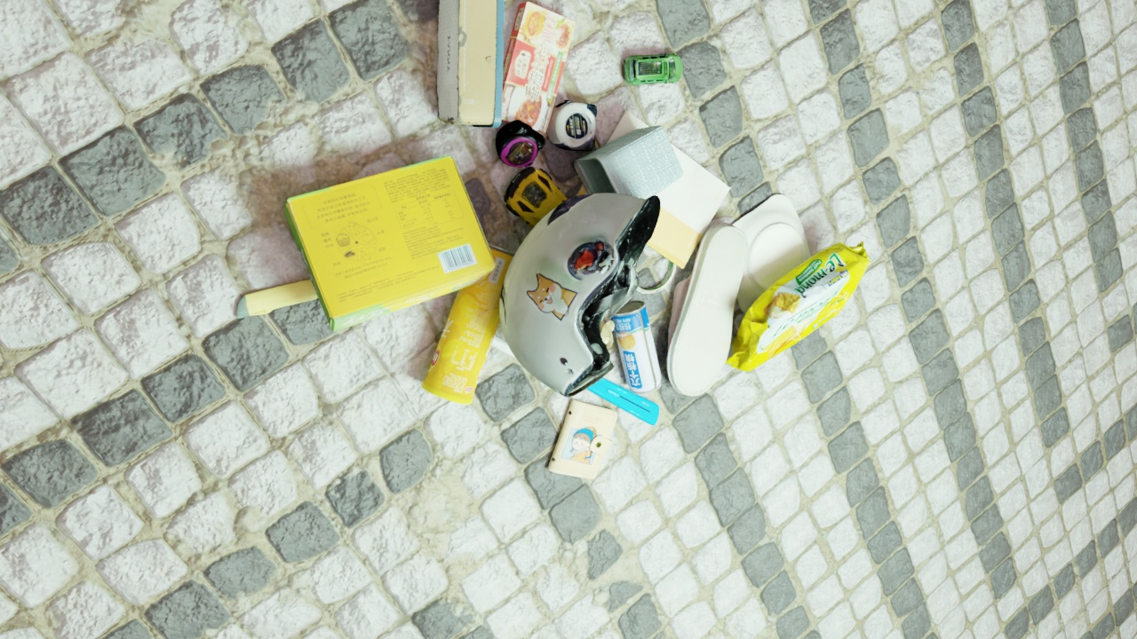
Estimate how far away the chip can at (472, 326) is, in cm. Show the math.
Opposite edges: (499, 249), (445, 399)
Physical size parallel to the image plane: about 21.3 cm
Size in the image = sqrt((499 - 445)^2 + (399 - 249)^2) = 159 px
Focal length: about 820 px
Depth = focal length * physical size / size in the image = 820 * 21.3 / 159 = 109.8 cm
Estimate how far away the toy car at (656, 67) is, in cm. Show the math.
Opposite edges: (623, 71), (682, 67)
Physical size parallel to the image plane: about 8.4 cm
Size in the image = sqrt((682 - 623)^2 + (71 - 67)^2) = 59 px
Depth = focal length * physical size / size in the image = 820 * 8.4 / 59 = 116.7 cm
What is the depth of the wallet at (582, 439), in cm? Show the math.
Opposite edges: (594, 404), (571, 476)
Physical size parallel to the image plane: about 11.4 cm
Size in the image = sqrt((594 - 571)^2 + (476 - 404)^2) = 76 px
Depth = focal length * physical size / size in the image = 820 * 11.4 / 76 = 123.0 cm
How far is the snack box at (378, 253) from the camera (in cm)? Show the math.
Opposite edges: (307, 267), (474, 210)
Physical size parallel to the image plane: about 21.4 cm
Size in the image = sqrt((474 - 307)^2 + (267 - 210)^2) = 176 px
Depth = focal length * physical size / size in the image = 820 * 21.4 / 176 = 99.7 cm
